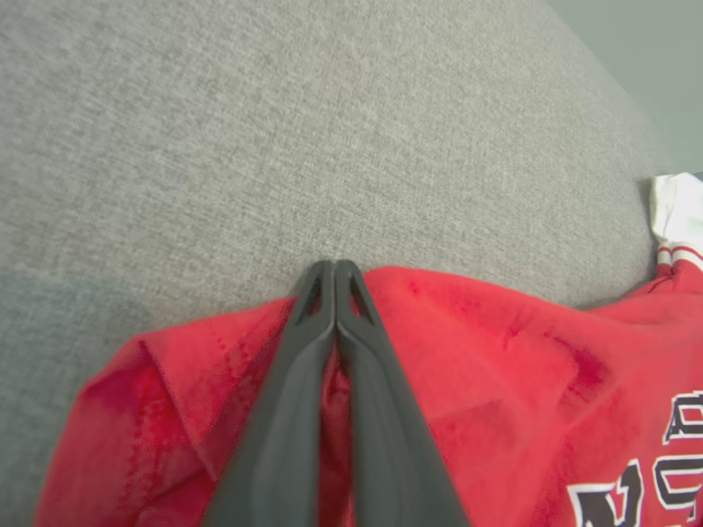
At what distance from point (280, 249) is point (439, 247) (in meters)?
0.056

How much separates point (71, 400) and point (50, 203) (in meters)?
0.040

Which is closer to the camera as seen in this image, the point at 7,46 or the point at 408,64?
the point at 7,46

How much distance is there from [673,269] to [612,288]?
0.219 feet

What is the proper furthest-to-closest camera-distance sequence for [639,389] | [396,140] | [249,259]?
[639,389] → [396,140] → [249,259]

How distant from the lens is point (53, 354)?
0.065 m

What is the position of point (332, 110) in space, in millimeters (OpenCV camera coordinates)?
(-6, -46, 105)

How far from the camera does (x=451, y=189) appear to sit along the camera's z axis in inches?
5.06

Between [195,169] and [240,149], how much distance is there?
0.013 meters

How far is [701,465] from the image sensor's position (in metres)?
0.191

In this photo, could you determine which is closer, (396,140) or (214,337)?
(214,337)

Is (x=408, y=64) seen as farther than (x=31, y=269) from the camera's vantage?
Yes

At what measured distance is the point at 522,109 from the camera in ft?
0.537

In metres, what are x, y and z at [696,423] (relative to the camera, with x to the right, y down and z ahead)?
(0.184, 0.085, 0.198)

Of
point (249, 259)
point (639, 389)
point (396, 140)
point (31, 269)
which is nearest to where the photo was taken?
point (31, 269)

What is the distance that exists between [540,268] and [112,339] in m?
0.150

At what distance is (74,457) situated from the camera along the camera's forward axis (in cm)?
6.4

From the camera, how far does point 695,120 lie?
564 millimetres

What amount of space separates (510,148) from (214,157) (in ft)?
0.402

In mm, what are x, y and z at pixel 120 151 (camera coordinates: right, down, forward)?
(-51, -25, 74)

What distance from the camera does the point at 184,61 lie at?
0.083 meters

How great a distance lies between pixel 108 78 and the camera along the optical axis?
7.4 centimetres

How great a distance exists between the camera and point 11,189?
0.063 m
